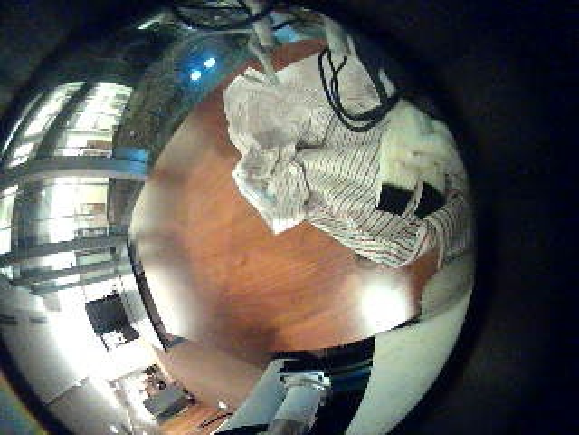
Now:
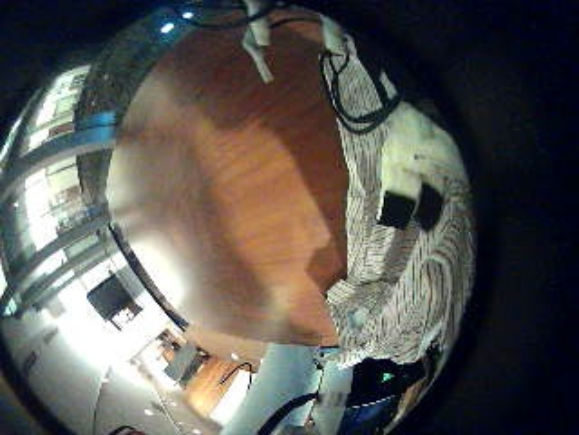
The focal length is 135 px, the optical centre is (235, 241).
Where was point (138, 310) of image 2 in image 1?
[132, 337]
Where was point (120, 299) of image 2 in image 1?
[117, 320]
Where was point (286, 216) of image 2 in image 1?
[217, 224]
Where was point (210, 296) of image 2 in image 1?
[183, 292]
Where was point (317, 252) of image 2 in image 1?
[233, 244]
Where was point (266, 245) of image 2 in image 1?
[209, 243]
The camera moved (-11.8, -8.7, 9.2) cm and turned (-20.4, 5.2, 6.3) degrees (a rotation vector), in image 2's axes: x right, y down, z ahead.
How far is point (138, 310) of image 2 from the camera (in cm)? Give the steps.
In image 1: (132, 337)
Lens distortion: too large to triangulate
Depth ≈ 465.3 cm
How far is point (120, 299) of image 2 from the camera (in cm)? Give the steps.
In image 1: (117, 320)
Lens distortion: too large to triangulate
Depth ≈ 393.6 cm
